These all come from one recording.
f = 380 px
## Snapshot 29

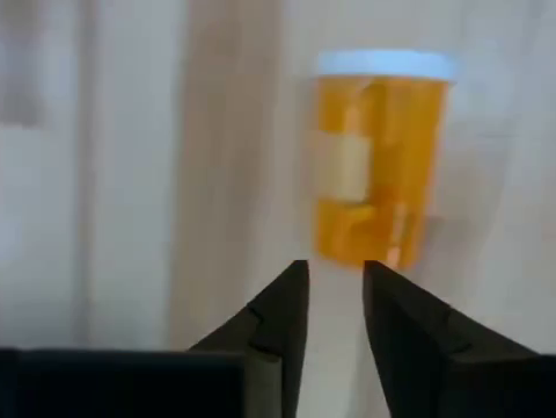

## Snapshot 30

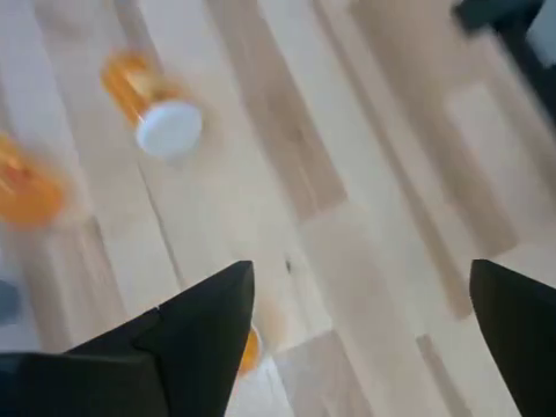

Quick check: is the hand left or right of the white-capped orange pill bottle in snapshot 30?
Right.
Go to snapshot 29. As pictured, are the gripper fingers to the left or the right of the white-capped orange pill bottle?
Left.
